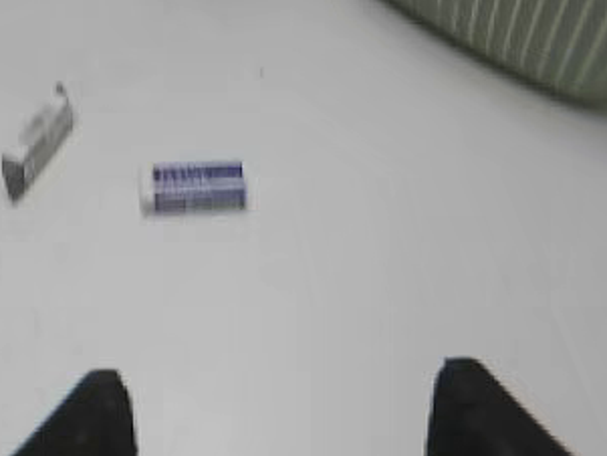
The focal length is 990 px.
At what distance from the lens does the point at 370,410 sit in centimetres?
39.2

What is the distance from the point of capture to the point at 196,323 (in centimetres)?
41.2

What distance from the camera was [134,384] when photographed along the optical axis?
39.2 centimetres

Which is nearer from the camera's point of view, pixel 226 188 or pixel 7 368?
pixel 7 368

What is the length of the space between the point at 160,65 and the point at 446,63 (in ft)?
0.49

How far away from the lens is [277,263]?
43.4cm

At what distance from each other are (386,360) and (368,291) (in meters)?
0.04

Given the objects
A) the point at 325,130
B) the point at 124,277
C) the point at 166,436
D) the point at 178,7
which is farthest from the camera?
the point at 178,7

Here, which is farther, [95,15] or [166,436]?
[95,15]

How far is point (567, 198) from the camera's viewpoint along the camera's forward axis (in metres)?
0.47

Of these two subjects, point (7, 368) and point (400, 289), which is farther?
point (400, 289)

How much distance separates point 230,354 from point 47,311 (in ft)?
0.26

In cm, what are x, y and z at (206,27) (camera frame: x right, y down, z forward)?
(-5.2, -10.7, 53.0)

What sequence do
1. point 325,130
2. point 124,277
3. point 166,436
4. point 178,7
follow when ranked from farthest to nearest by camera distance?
point 178,7 → point 325,130 → point 124,277 → point 166,436

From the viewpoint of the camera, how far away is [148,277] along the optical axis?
425mm

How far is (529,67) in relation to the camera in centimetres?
51.2

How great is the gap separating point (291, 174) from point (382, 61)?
9.6 centimetres

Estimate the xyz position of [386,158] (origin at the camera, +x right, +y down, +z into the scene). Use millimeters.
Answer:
(40, -34, 480)

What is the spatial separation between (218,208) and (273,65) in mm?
102

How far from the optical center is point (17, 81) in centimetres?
49.2

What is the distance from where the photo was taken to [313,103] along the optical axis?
0.50 meters

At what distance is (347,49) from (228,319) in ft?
0.60

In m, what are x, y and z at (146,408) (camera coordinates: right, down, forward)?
(-0.061, 0.071, 0.386)
